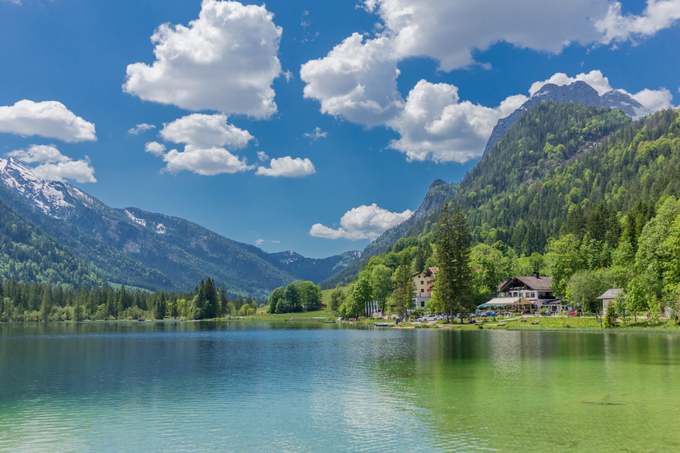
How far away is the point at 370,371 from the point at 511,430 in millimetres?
18996

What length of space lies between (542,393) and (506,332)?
54.9 metres

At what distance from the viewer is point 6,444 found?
19.0 m

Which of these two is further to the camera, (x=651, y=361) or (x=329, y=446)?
(x=651, y=361)

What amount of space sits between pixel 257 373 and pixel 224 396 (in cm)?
964

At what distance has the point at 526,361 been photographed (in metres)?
40.0

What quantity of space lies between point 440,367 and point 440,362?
9.66 ft

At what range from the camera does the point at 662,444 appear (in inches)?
667

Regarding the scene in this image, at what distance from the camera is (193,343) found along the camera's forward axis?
71.8 meters

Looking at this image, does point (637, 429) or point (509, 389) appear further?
point (509, 389)

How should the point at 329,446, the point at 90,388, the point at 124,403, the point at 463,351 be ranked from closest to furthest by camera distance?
the point at 329,446 < the point at 124,403 < the point at 90,388 < the point at 463,351

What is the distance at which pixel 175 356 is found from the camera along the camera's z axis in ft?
171

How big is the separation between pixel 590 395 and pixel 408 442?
13758 millimetres

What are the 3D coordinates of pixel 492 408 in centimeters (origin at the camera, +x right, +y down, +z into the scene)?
(785, 940, 2333)

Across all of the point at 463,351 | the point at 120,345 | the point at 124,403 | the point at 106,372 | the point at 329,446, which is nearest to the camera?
the point at 329,446

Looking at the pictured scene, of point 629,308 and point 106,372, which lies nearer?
point 106,372

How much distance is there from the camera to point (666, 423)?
773 inches

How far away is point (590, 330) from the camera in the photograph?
243 ft

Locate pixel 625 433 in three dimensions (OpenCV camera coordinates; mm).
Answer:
(11618, 8435, 18391)

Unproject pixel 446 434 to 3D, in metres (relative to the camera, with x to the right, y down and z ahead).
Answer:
(4.51, 8.81, 19.14)

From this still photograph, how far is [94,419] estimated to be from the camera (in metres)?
22.8

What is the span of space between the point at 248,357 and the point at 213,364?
22.8 ft

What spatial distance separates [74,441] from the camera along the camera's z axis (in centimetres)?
1922
